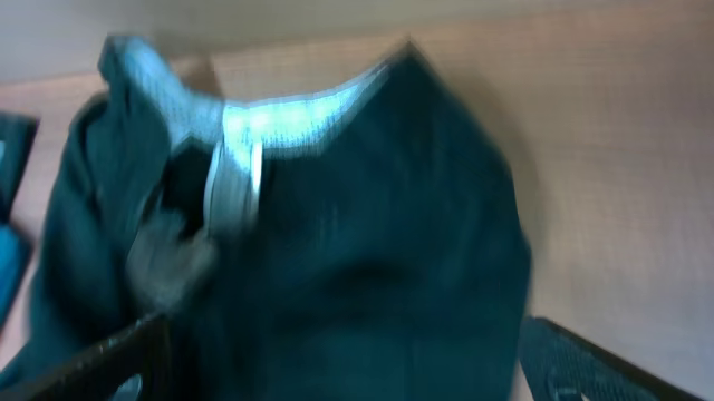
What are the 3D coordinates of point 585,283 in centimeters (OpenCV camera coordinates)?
(14.8, 5.4, 22.9)

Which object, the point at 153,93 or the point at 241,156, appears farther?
the point at 153,93

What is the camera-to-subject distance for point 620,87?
0.24m

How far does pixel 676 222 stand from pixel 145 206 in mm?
402

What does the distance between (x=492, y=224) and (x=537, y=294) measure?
54 mm

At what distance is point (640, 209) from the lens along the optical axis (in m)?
0.23

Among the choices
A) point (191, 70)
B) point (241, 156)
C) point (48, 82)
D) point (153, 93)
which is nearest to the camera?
point (241, 156)

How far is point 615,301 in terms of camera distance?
0.22 meters

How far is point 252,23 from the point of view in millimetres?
320

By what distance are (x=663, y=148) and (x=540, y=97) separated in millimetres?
81

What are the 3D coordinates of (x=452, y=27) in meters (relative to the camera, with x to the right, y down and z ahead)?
(0.080, -0.140, 0.292)

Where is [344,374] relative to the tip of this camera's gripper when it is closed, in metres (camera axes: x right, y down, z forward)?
(-0.007, 0.092, 0.166)

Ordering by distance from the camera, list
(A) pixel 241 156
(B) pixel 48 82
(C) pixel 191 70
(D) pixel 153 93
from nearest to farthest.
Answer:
(A) pixel 241 156, (D) pixel 153 93, (C) pixel 191 70, (B) pixel 48 82

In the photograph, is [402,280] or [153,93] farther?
[153,93]

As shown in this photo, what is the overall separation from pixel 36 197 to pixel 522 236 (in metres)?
0.54

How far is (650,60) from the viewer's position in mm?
239

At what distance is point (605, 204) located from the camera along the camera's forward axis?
0.23m

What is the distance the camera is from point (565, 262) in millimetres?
235

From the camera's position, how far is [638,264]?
221 mm

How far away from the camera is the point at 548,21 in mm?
267

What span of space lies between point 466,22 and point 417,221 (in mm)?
167

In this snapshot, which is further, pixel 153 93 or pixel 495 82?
pixel 153 93

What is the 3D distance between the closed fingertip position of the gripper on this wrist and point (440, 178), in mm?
180

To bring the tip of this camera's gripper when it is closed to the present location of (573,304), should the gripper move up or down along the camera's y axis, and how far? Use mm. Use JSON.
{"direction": "down", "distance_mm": 32}

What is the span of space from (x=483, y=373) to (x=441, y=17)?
0.27 metres

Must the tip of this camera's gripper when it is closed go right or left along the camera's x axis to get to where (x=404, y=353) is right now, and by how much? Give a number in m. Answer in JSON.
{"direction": "right", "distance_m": 0.036}

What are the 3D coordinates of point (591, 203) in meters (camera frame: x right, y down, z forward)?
(0.157, 0.002, 0.236)
